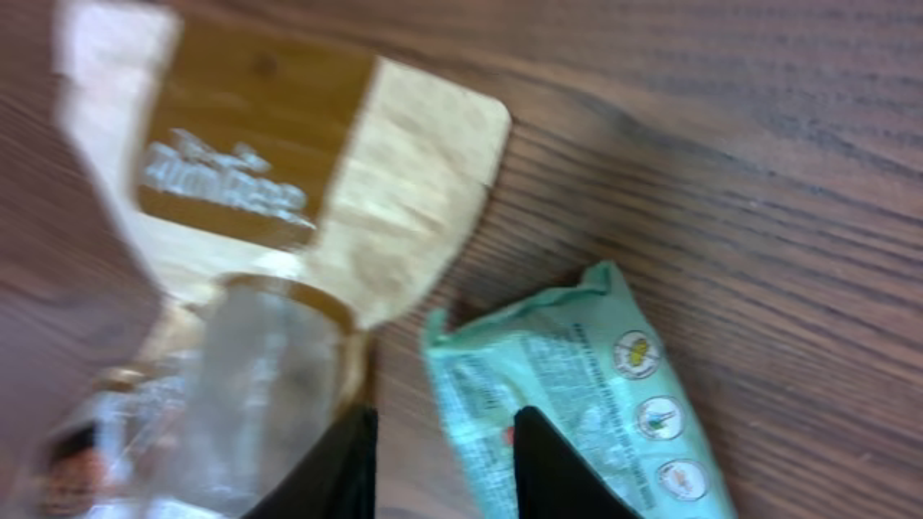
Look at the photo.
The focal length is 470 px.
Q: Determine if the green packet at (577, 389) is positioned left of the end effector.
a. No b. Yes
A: a
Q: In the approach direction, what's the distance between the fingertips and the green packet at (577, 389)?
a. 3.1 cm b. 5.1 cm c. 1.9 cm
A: a
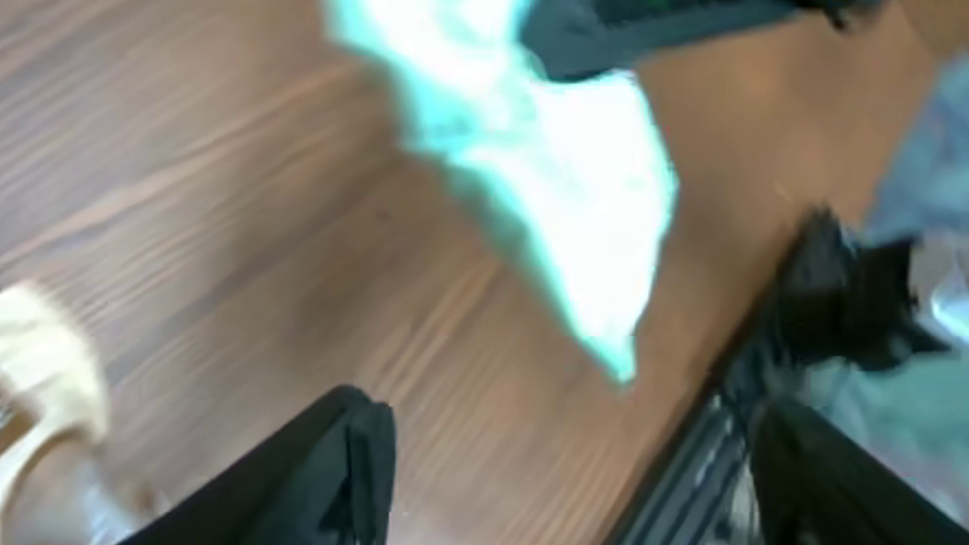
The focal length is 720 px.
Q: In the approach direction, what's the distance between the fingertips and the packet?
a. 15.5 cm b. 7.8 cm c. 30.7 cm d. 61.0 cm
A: b
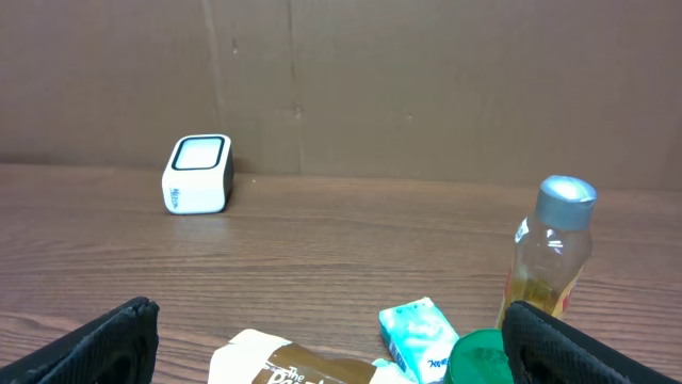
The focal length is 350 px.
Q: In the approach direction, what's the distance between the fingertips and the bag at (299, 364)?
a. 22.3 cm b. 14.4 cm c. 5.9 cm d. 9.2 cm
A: d
